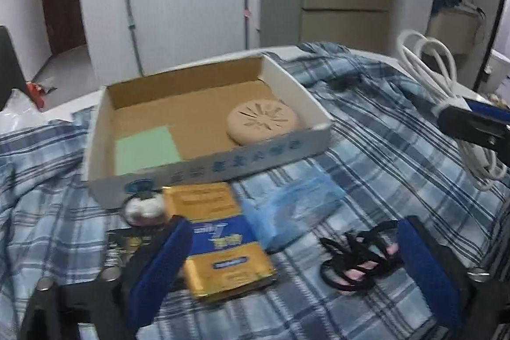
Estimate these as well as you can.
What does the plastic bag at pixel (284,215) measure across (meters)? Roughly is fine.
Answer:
0.04
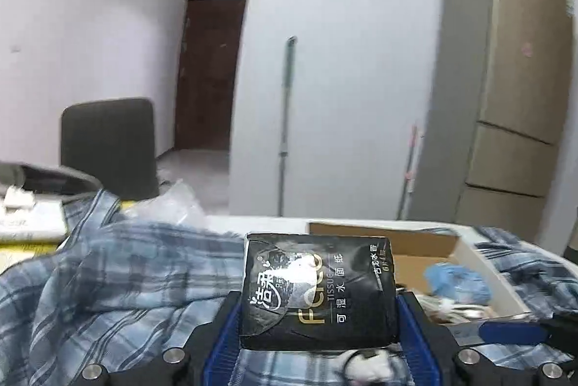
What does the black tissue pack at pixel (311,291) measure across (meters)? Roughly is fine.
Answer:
0.06
